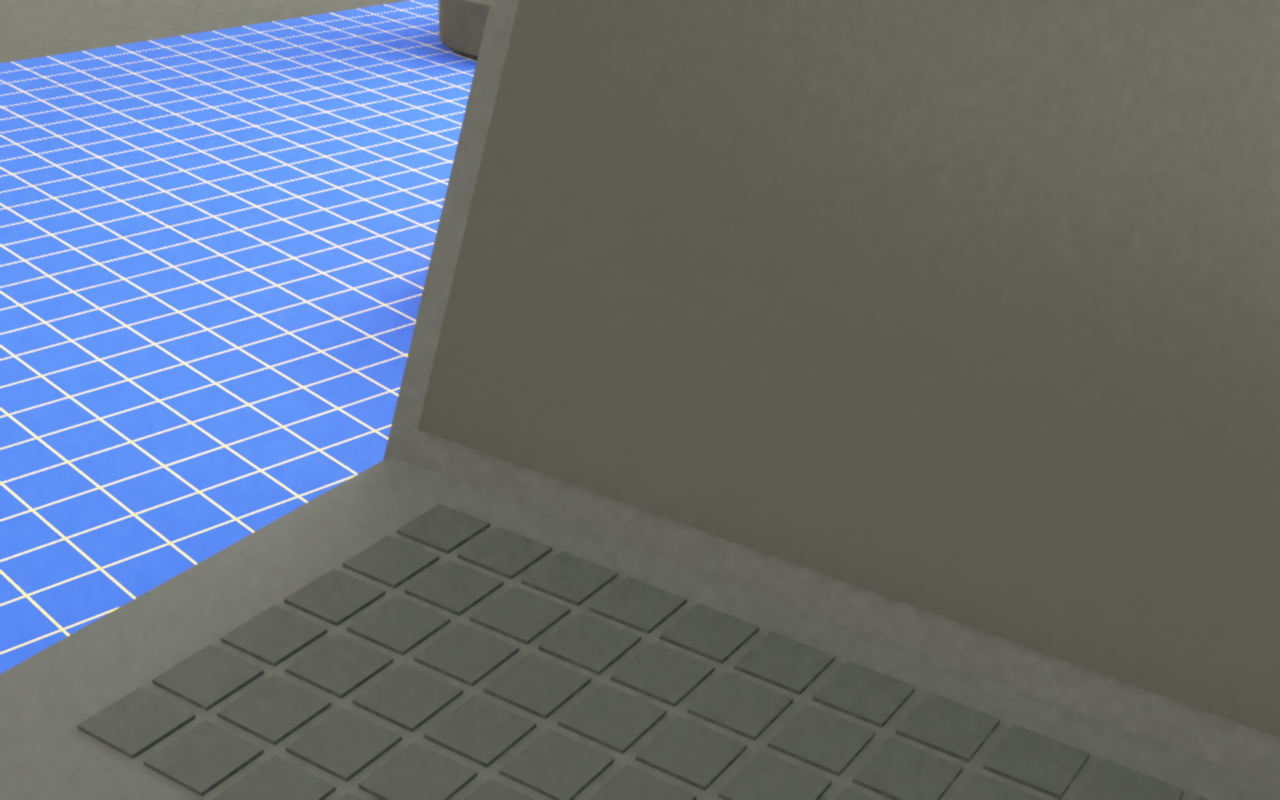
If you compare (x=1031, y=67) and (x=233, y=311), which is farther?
(x=233, y=311)

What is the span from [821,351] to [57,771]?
0.18m

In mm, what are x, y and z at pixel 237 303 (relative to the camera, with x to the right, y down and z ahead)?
(-136, -32, 554)

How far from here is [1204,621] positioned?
33.0cm

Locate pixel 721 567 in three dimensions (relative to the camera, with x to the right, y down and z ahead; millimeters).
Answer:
(19, 39, 384)

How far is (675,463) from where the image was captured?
15.38 inches

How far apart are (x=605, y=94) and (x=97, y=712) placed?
0.18 metres

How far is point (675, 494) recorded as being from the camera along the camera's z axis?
1.281 ft

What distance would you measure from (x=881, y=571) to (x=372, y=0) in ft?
13.61

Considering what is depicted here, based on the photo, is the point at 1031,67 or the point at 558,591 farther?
the point at 558,591

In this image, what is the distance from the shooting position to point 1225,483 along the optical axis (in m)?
0.33

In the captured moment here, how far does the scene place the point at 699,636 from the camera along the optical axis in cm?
36.1

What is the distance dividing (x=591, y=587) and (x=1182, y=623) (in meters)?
0.13

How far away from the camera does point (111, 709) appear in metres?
0.33

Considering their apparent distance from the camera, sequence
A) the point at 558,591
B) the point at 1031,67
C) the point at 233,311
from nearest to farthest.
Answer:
1. the point at 1031,67
2. the point at 558,591
3. the point at 233,311

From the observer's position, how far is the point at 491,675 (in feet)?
1.14

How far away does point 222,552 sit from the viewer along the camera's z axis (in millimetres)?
388

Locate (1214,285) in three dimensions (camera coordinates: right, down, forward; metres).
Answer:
(0.115, -0.023, 0.330)

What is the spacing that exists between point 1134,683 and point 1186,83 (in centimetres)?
12.3

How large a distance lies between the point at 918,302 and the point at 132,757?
0.19 meters

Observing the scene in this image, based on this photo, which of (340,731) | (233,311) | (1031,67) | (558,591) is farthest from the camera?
(233,311)

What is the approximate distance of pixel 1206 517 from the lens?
33.0 centimetres

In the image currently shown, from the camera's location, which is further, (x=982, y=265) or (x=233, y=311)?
(x=233, y=311)
